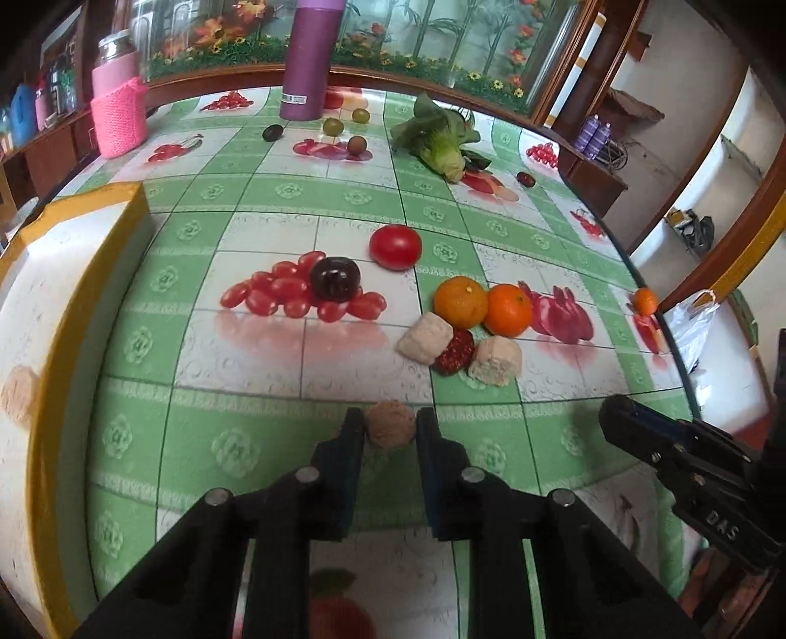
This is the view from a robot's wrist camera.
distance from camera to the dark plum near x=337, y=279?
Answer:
15.7cm.
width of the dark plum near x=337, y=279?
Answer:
It's about 2.8cm across.
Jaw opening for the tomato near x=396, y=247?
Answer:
About 3.3cm, judging by the image.
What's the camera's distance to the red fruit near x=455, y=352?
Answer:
Roughly 15.2cm from the viewpoint.
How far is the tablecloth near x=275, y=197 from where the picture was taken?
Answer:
Depth: 21.1cm.
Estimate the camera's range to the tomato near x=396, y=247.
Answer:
17.6cm, roughly.
